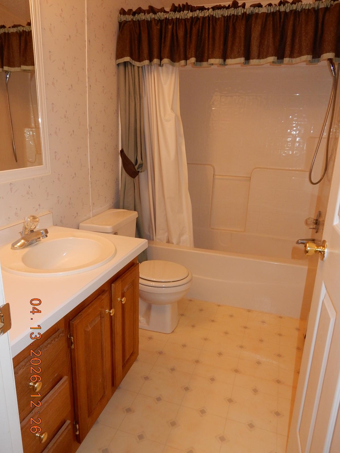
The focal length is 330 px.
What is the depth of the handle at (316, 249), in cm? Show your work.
Edges: (304, 250), (326, 250)
True size ≈ 7.8 cm
Apparent size = 326 - 304 = 22 px
Distance = focal length · true size / apparent size = 330 · 7.8 / 22 = 117.0 cm
